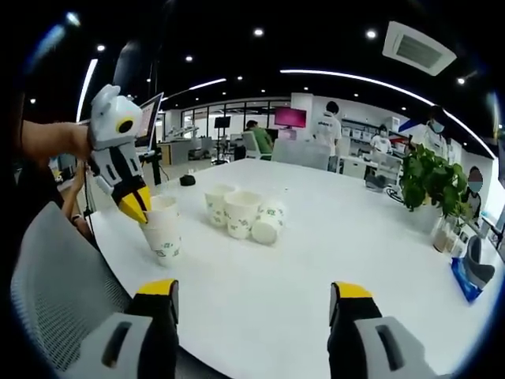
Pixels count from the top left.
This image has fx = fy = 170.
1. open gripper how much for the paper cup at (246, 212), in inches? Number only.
2.4
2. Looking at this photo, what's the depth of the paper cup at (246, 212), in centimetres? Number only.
31.6
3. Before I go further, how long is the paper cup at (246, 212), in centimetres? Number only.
10.1
